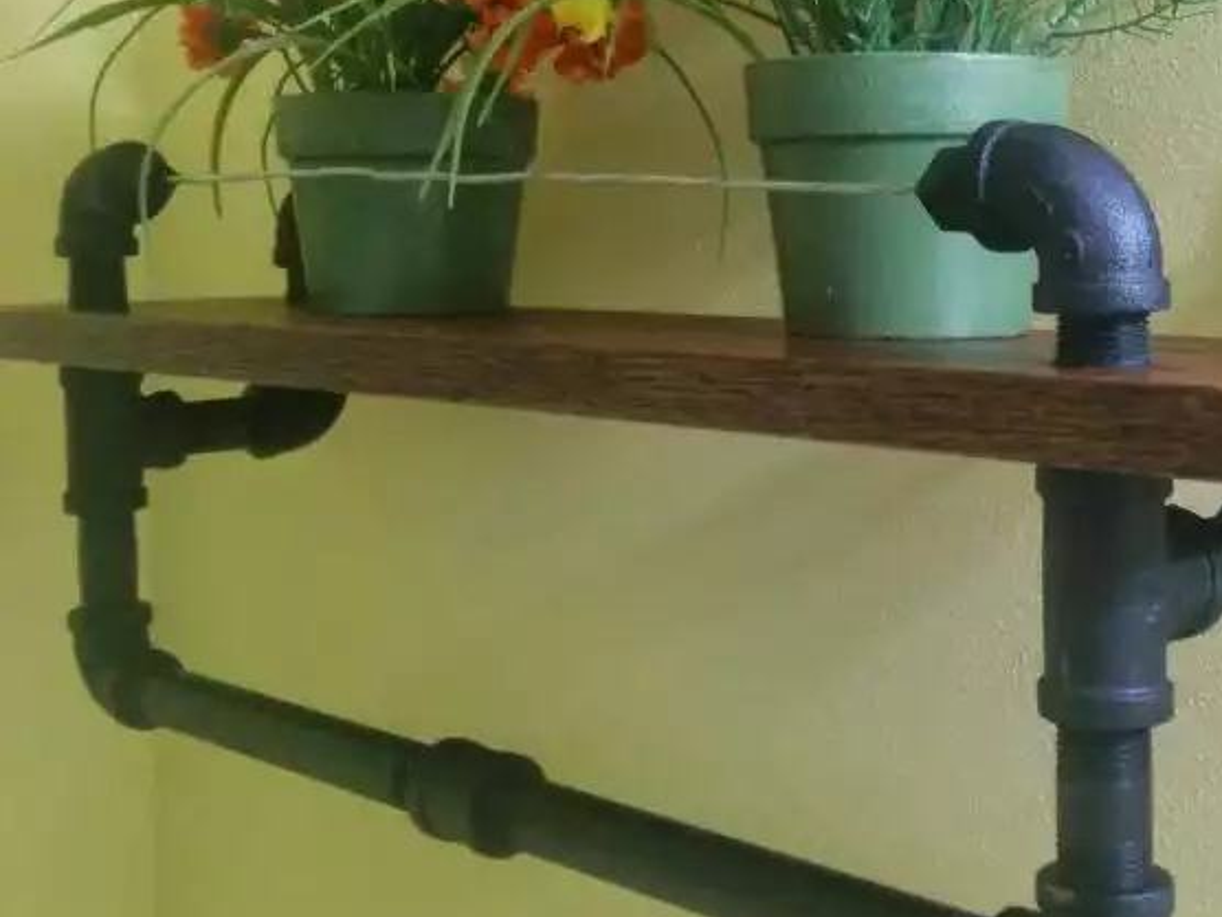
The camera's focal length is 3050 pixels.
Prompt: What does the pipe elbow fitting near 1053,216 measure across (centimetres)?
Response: About 4.4 centimetres.

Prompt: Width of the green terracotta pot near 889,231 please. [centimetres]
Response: About 8.5 centimetres.

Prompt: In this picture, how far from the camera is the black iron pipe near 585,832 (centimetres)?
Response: About 96.5 centimetres.

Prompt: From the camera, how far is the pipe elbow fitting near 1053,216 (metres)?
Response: About 0.776 metres.

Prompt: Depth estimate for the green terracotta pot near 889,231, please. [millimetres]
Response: About 848 millimetres.

